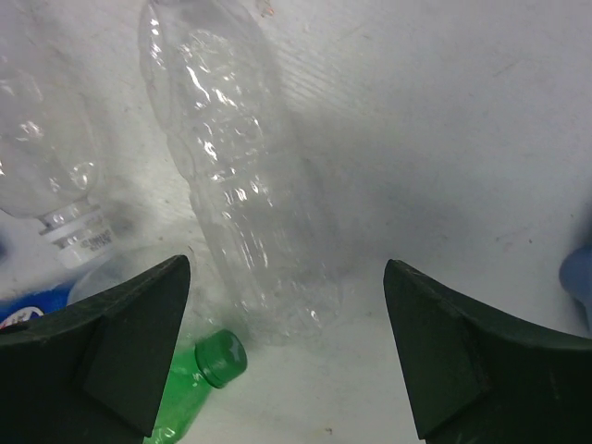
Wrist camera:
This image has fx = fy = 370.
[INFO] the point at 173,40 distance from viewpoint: 204 mm
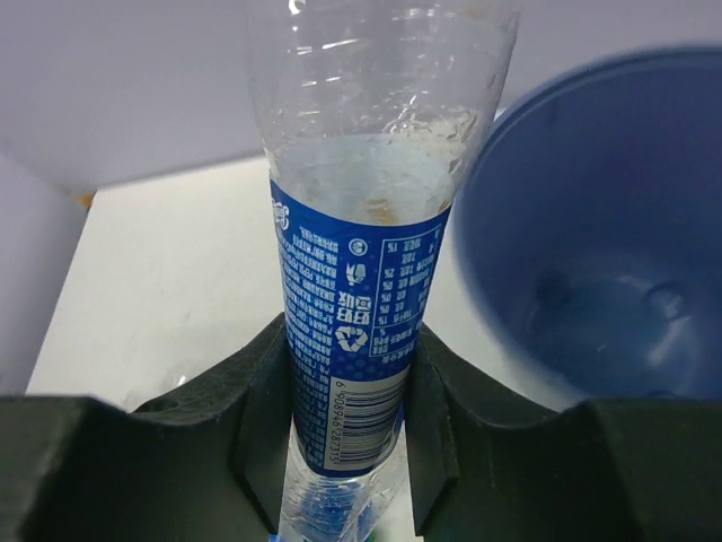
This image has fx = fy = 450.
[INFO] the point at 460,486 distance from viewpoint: 60 mm
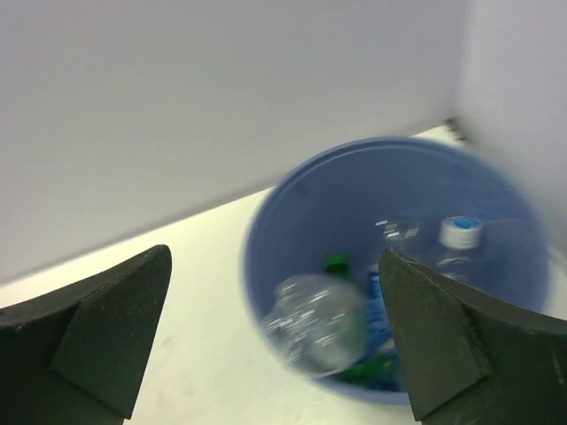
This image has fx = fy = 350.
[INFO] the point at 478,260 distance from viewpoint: 340 mm
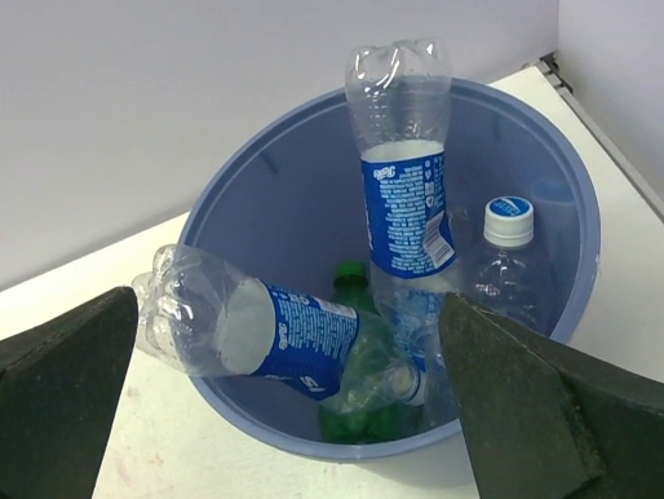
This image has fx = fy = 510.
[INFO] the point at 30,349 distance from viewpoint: 91 mm
